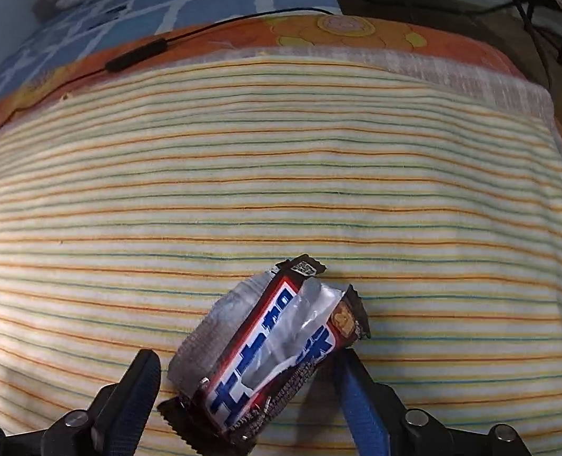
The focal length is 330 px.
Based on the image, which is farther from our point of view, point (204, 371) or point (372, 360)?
point (372, 360)

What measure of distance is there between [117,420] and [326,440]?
77 mm

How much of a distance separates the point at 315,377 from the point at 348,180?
0.096 metres

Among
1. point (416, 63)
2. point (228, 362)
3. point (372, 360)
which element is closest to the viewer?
point (228, 362)

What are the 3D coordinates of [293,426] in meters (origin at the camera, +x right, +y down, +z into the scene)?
(0.006, 0.074, 0.106)

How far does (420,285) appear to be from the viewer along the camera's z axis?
0.131 m

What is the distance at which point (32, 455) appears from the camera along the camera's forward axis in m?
0.047

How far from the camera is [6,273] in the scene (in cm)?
15.1

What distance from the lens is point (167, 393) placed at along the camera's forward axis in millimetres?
113

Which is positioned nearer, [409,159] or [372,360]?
[372,360]

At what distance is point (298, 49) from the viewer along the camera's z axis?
0.722 ft

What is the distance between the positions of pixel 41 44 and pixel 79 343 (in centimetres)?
84.9

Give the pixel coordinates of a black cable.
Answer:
(138,58)

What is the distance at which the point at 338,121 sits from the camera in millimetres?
183

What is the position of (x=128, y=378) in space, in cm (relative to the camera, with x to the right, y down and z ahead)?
(-4.7, 4.6, 8.4)

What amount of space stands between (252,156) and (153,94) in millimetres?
102

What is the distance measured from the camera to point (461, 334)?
11.9 centimetres

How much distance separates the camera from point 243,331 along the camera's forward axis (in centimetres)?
9.7
